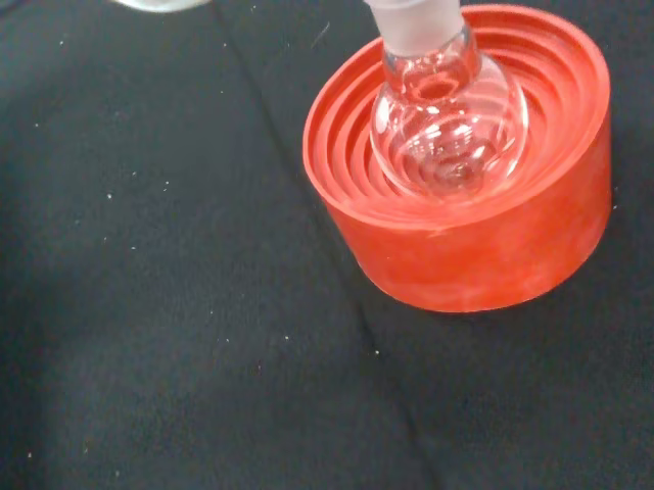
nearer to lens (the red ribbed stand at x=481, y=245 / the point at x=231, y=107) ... red ribbed stand at x=481, y=245
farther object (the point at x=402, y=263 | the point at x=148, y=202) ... point at x=148, y=202
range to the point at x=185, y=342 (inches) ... 9.5
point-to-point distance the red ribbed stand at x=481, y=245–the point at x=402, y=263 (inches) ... 1.0
